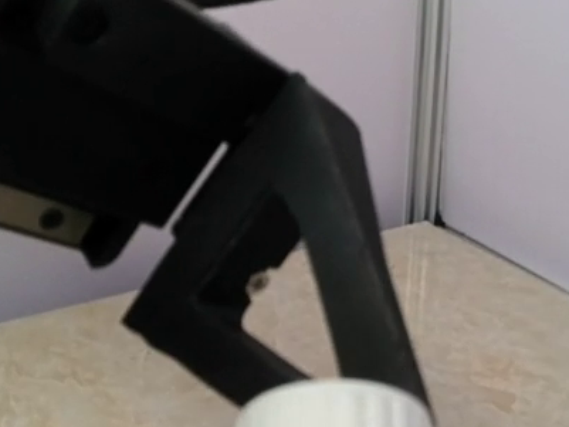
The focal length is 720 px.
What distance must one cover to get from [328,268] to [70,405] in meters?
0.494

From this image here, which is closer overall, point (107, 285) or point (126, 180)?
point (126, 180)

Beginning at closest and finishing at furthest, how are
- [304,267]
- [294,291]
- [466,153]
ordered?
1. [294,291]
2. [304,267]
3. [466,153]

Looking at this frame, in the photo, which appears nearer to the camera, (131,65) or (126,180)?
(131,65)

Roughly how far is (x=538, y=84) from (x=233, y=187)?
2.288 ft

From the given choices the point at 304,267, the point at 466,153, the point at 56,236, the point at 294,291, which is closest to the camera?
the point at 56,236

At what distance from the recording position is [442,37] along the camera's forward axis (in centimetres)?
88.2

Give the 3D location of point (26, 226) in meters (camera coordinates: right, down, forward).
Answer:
(-0.057, 0.003, 0.156)

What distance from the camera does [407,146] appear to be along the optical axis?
94.7cm

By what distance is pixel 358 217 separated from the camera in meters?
0.127

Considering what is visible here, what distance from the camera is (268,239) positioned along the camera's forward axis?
0.504ft

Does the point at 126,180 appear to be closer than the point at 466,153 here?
Yes

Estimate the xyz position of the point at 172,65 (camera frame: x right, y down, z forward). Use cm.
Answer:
(-2.1, -2.7, 13.4)

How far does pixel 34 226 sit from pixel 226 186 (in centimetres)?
4.4

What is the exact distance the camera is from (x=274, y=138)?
14.6 centimetres

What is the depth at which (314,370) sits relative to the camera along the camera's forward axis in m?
0.607

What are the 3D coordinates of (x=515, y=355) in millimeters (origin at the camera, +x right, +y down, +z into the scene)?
(207, 127, 622)

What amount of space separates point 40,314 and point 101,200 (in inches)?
23.46

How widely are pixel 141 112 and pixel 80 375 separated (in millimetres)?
505

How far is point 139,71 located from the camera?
13.0 cm

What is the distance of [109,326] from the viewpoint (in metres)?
0.678

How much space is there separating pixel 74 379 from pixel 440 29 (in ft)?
1.959

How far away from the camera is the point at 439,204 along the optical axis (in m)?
0.971
